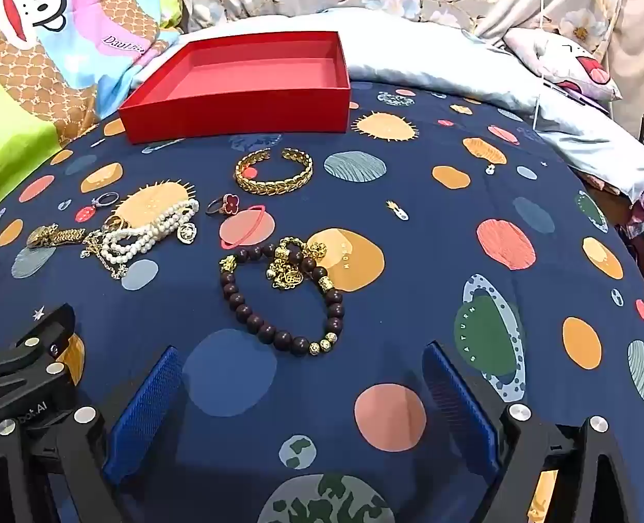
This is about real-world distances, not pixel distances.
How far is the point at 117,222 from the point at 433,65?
561 mm

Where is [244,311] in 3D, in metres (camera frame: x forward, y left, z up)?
(0.146, 0.036, -0.024)

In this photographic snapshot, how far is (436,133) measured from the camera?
1.013 feet

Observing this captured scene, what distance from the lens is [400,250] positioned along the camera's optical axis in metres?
0.183

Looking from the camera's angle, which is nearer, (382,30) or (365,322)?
(365,322)

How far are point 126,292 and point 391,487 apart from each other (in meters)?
0.164

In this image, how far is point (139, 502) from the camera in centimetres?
8.4

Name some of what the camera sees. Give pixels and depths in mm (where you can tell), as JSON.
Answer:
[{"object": "silver ring", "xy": [105, 199]}, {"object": "dark bead bracelet", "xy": [286, 293]}, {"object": "gold cuff bracelet", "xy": [274, 171]}, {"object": "red-flower ring", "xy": [224, 204]}, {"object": "gold watch", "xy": [54, 237], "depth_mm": 181}, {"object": "empty red box", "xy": [245, 85]}]

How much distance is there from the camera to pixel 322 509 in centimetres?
9.1

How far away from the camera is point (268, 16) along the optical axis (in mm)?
937

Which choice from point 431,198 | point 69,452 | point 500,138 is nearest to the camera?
point 69,452

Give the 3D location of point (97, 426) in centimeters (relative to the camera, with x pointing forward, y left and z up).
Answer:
(5.9, 5.7, -4.3)

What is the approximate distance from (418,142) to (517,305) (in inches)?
7.62

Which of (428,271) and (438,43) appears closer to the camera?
(428,271)

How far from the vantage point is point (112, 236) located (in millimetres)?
169

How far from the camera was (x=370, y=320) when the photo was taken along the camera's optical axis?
150mm

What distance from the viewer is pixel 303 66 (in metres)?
0.408

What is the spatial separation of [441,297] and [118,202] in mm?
242
